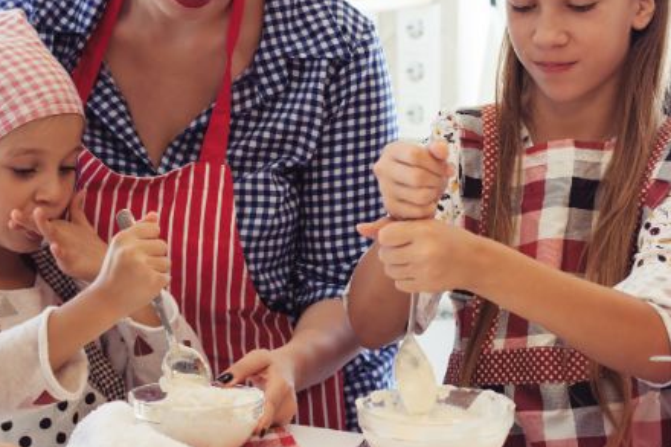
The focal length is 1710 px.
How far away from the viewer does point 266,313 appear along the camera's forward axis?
6.99 feet

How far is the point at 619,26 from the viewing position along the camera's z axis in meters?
1.94

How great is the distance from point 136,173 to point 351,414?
0.42 meters

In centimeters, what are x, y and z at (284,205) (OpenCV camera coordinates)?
(-6, -2, 214)

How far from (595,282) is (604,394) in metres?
0.13

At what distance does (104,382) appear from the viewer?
1.98 meters

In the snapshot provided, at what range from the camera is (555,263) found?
1.97m

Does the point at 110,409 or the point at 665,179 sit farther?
the point at 665,179

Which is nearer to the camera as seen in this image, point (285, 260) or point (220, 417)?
point (220, 417)

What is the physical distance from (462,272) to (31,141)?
522 mm

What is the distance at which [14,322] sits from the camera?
1942mm

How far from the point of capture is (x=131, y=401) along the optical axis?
5.64ft

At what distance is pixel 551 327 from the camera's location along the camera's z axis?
1.76m

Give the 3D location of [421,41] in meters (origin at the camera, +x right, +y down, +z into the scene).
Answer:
(0.21, -0.44, 4.17)

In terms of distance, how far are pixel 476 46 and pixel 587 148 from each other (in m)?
2.33

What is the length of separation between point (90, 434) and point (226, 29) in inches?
29.0

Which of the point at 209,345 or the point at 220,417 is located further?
the point at 209,345

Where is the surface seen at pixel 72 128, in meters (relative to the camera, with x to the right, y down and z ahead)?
(-0.30, -0.11, 1.94)

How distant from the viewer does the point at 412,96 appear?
4166mm

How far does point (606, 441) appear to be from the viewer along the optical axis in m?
1.90

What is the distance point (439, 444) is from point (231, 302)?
578 mm
